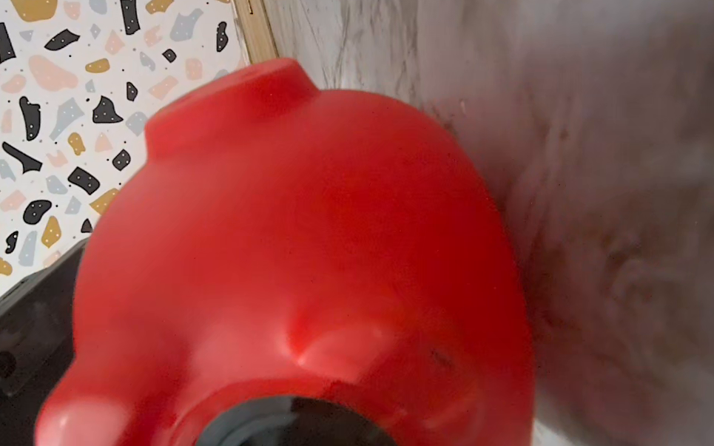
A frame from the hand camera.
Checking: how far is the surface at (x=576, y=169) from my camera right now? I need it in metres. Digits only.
0.094
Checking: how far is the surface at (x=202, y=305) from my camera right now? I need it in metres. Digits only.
0.083
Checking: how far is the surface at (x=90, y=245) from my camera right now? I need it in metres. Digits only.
0.100
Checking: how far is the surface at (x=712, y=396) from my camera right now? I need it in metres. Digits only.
0.079
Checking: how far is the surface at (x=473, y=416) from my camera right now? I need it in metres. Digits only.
0.087
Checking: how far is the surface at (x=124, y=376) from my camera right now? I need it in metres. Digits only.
0.080
